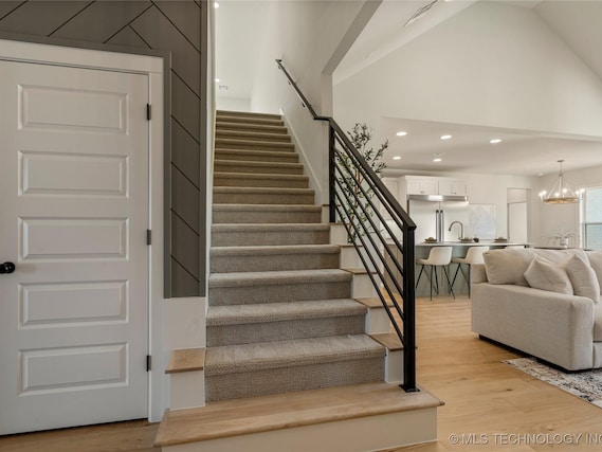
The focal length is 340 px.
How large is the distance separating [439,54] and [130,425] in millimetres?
4773

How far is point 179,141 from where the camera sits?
6.45 ft

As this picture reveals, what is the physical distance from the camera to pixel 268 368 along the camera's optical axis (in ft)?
5.98

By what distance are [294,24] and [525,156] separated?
5.13 meters

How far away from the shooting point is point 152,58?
6.45 feet

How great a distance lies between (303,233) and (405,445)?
1669 millimetres

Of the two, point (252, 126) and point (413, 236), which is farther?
point (252, 126)

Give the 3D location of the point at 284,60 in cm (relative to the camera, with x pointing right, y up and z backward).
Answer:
(-24, 239, -489)

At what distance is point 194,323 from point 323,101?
2.45 meters

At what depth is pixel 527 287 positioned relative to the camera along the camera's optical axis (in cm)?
316

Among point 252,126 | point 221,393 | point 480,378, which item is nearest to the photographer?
point 221,393

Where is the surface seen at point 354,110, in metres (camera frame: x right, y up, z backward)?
(0.61, 1.31, -3.83)

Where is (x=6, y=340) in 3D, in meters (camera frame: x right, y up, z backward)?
(-1.57, -0.61, -1.82)

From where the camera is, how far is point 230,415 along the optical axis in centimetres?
163

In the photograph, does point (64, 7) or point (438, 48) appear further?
point (438, 48)

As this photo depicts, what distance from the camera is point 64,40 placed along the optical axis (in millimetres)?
1862

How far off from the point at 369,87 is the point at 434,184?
4.72 m

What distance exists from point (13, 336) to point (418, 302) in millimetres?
4727

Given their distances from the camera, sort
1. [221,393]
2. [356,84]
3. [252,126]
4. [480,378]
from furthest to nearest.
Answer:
1. [252,126]
2. [356,84]
3. [480,378]
4. [221,393]

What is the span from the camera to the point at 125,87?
1962 millimetres

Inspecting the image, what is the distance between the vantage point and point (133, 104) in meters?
1.97

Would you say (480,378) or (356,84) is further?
(356,84)

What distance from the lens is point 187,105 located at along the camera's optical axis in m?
1.98
